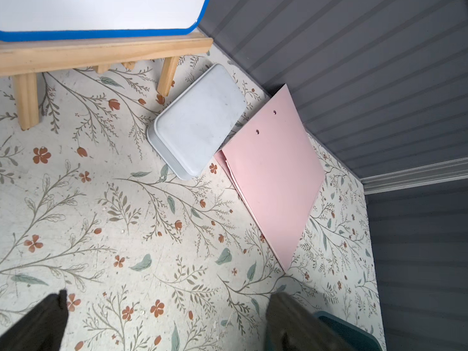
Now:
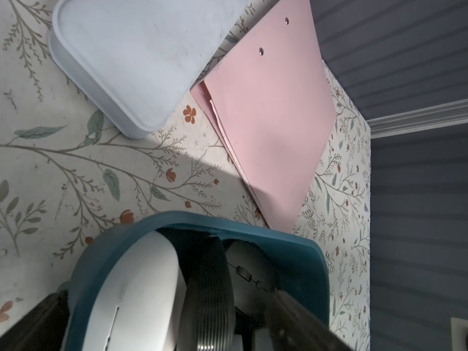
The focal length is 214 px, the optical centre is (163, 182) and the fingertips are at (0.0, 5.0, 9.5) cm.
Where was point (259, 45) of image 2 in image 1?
[256, 128]
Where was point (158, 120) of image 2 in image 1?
[198, 170]
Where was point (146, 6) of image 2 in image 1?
[193, 115]
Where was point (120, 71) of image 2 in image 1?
[181, 146]
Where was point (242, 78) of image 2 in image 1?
[246, 148]
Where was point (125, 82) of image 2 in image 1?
[183, 151]
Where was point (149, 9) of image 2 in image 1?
[194, 116]
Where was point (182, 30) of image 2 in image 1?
[209, 125]
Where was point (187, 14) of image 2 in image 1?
[212, 116]
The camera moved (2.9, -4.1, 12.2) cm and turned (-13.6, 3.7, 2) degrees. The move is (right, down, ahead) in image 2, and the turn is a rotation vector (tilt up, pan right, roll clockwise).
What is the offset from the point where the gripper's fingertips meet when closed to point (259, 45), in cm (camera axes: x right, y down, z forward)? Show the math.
Match in image 1: (256, 128)
Lens distortion: small, but non-square pixels can throw off triangulation
Depth by eye: about 24.3 cm
Right of the camera: about 10.9 cm
Down from the camera: about -14.6 cm
Offset = (right, down, depth) - fingertips = (10.9, -14.6, 24.3) - (0.0, 5.0, 9.5) = (10.9, -19.6, 14.8) cm
Between the fingers? no
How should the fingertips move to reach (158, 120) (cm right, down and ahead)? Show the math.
Match in image 1: (198, 170)
Lens distortion: small
Without the rotation = (198, 170) rotated by (13.6, -3.7, -2) degrees = (184, 117)
Parallax in x = 184 - 158 = 26 px
Pixels from centre = 184 - 163 = 21 px
Depth = (focal length * move right - pixels from centre * move ahead) / parallax = (214 * 2.9 - 21 * 12.2) / 26 = (620.6 - 256.2) / 26 = 364.4 / 26 = 14.0 cm
Right of the camera: about -0.3 cm
Down from the camera: about -3.8 cm
Offset = (right, down, depth) - fingertips = (-0.3, -3.8, 14.0) - (0.0, 5.0, 9.5) = (-0.3, -8.8, 4.5) cm
Between the fingers? no
